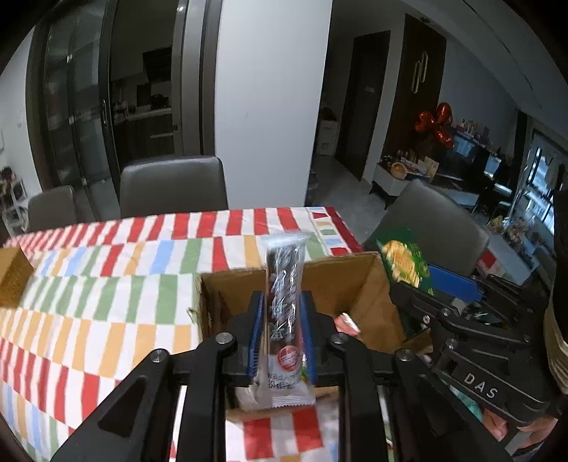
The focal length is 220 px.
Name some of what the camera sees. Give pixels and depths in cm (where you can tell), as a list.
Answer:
- striped cloth (107,284): 34.5 cm
- slim clear-and-dark pack (284,306)

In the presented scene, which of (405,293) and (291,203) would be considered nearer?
(405,293)

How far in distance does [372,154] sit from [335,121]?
42.08 inches

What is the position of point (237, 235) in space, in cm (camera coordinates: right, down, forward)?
(-10.3, -1.4, 50.3)

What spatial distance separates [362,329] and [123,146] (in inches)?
143.26

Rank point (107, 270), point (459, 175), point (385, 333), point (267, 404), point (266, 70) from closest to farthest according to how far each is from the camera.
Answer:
1. point (267, 404)
2. point (385, 333)
3. point (107, 270)
4. point (266, 70)
5. point (459, 175)

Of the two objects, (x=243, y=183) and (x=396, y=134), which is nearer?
(x=243, y=183)

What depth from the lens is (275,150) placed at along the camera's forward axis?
4.051 feet

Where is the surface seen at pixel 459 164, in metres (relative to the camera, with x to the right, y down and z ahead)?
(2.518, -1.089, 2.163)

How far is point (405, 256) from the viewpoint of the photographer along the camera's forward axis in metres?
0.145

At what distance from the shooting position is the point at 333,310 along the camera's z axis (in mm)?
338

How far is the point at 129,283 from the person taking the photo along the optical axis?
14.11 inches

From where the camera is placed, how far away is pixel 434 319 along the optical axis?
9.5 cm

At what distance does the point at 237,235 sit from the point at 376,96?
2.659m

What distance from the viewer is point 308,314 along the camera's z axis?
9.9cm

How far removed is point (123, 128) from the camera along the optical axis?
227.9 cm

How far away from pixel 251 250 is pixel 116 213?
5.349 ft

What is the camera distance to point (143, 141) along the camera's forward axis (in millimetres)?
2544
